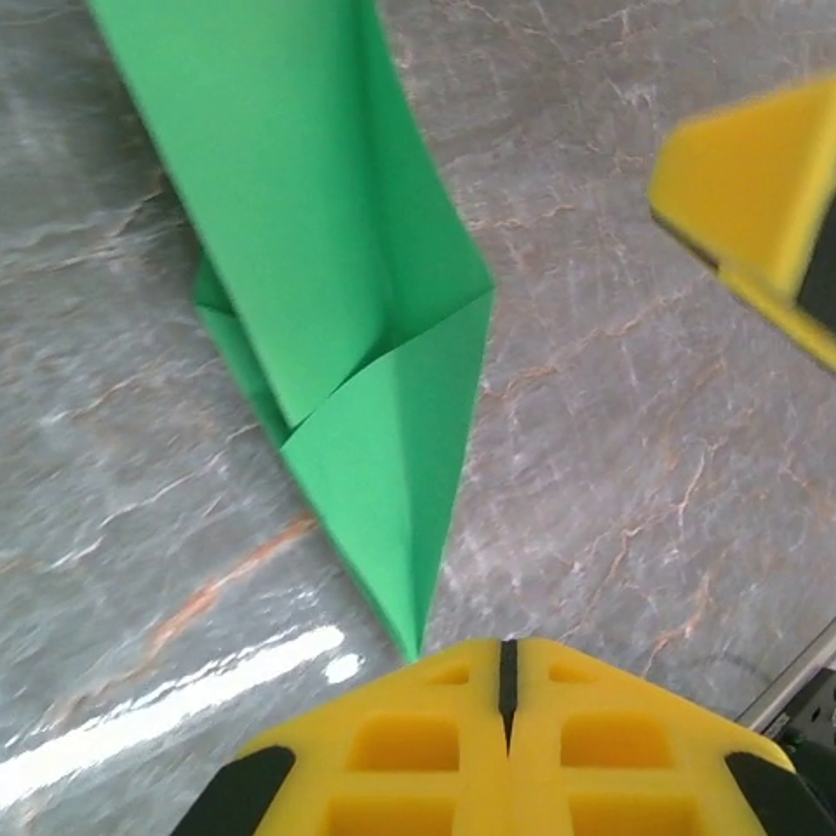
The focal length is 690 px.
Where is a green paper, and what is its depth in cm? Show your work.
Position in the image: (345, 283)
Edge pixels: (217, 344), (467, 236)
Size in the image = sqrt((467 - 217)^2 + (344 - 236)^2) = 272 px
Real size ≈ 7.4 cm
Distance from the camera = focal length * real size / size in the image = 690 * 7.4 / 272 = 18.8 cm
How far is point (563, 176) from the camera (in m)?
0.262
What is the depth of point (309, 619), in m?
0.196
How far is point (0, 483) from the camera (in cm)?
14.3
